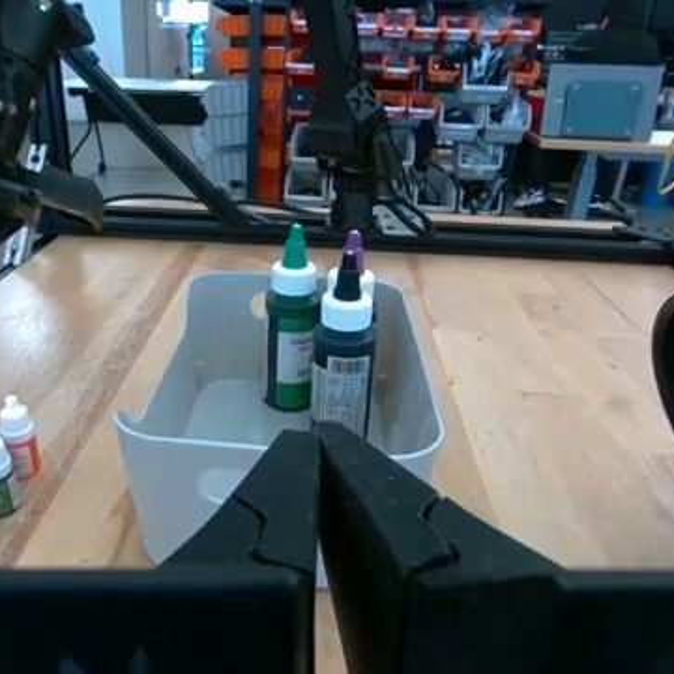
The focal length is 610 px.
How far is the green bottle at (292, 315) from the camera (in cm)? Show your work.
Physical span ~ 11.9 cm
Opposite edges: (290, 411), (294, 225)
Span in pixels = sqrt((294 - 290)**2 + (411 - 225)**2) = 186 px
Distance = focal length * physical span / span in pixels = 610 * 11.9 / 186 = 39.0 cm
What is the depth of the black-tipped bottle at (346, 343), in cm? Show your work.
Physical span ~ 3.2 cm
Opposite edges: (314, 341), (374, 345)
Span in pixels = sqrt((374 - 314)**2 + (345 - 341)**2) = 60 px
Distance = focal length * physical span / span in pixels = 610 * 3.2 / 60 = 32.5 cm
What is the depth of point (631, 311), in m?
0.563
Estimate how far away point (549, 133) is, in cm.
208.1
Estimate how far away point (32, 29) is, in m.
0.379
